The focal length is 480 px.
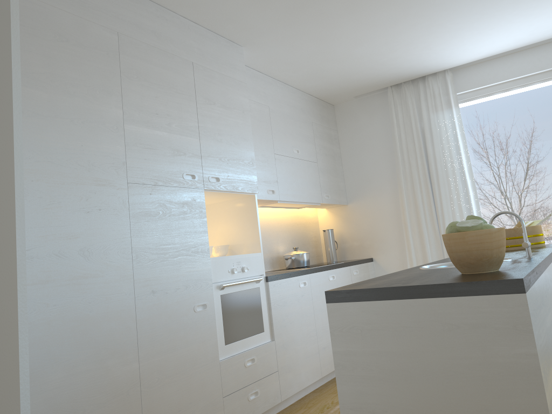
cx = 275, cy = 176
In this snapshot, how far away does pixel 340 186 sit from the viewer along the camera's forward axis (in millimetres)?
5224

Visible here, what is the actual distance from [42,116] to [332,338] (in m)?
1.60

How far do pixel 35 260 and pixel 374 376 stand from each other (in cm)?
145

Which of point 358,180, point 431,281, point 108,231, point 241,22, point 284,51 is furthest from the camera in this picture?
point 358,180

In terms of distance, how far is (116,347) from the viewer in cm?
227

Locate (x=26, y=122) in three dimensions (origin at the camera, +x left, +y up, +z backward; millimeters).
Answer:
(1099, 241, -2098)

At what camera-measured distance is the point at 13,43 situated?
1.08 metres

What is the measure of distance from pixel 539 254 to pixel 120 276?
2011 millimetres

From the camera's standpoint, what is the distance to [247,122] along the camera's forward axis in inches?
140

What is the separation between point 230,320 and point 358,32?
232 centimetres

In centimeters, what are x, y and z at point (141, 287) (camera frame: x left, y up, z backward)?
(69, -57, -246)

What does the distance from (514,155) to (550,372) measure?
11.5ft

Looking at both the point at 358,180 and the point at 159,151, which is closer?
the point at 159,151

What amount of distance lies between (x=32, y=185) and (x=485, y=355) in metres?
1.86

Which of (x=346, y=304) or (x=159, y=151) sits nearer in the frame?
(x=346, y=304)

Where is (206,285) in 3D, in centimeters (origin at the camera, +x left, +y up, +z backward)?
(42, -66, -287)

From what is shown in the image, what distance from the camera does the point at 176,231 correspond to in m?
2.74

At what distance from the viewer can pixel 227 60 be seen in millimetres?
3484

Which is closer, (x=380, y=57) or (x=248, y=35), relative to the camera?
(x=248, y=35)

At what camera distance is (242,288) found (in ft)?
10.4

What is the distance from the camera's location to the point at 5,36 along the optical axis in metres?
1.10

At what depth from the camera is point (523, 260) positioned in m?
1.99

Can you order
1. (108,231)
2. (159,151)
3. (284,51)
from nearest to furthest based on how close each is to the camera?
(108,231)
(159,151)
(284,51)
